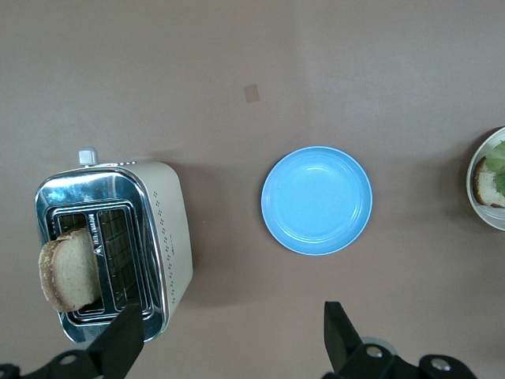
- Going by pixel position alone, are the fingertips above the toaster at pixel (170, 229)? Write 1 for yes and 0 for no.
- 0
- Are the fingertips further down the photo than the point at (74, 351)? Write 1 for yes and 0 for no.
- 0
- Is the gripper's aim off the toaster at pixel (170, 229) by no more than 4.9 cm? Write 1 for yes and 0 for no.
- 0
